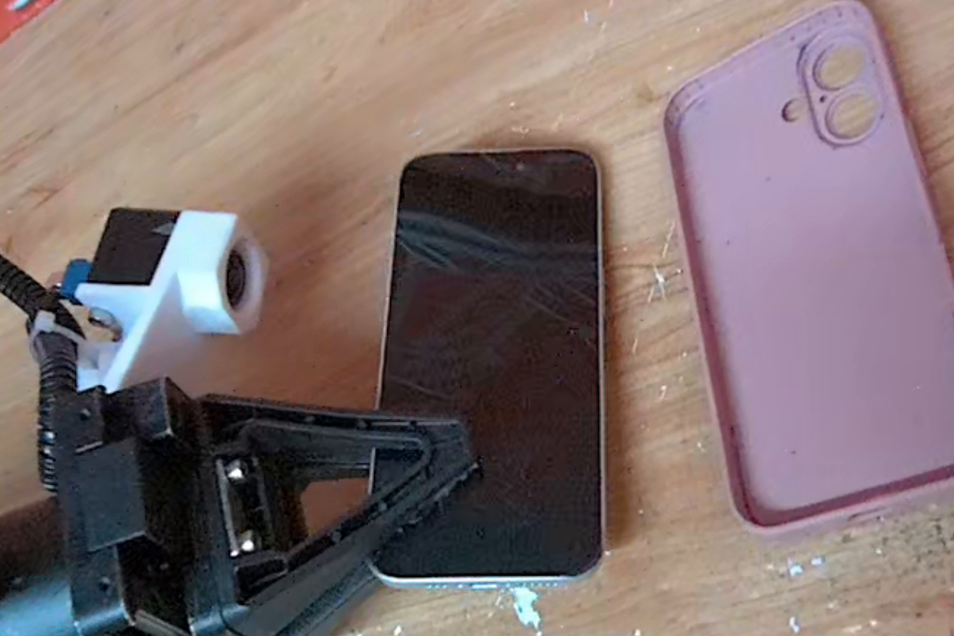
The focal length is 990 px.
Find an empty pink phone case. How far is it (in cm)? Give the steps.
Pixel: (827, 280)
Edges: (754, 42), (878, 509)
Size in the image = √((878 - 754)² + (509 - 42)²) = 483 px
Physical size ≈ 14.9 cm
Distance = focal length · physical size / size in the image = 990 · 14.9 / 483 = 30.5 cm
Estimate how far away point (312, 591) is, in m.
0.280
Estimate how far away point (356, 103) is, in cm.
42.8
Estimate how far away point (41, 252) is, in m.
0.526
